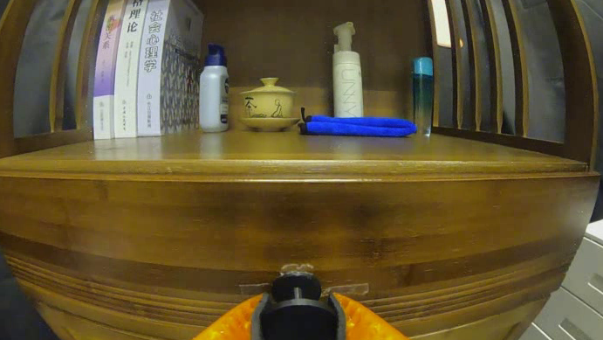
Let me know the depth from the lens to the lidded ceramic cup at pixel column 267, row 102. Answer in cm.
It's roughly 36.1 centimeters from the lens.
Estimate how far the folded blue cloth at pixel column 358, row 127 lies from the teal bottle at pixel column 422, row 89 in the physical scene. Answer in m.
Straight line: 0.170 meters.
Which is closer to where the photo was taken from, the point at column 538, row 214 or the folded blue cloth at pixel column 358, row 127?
The nearer one is the point at column 538, row 214.
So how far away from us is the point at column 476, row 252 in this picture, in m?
Depth: 0.162 meters.
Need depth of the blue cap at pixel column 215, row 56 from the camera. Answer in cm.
The depth is 34.8 centimeters.
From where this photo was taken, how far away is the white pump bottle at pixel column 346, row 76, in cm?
Around 39.4 centimeters.
